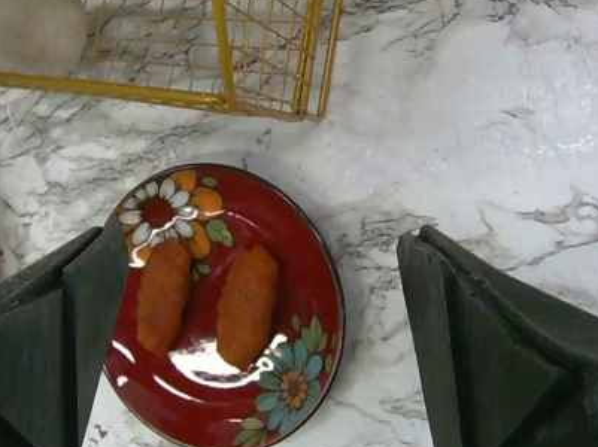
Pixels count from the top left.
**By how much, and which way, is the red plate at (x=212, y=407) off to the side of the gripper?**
Left: 36 millimeters

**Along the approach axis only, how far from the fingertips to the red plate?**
25 millimeters

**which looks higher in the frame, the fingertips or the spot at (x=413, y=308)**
The fingertips

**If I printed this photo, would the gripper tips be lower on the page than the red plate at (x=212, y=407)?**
No

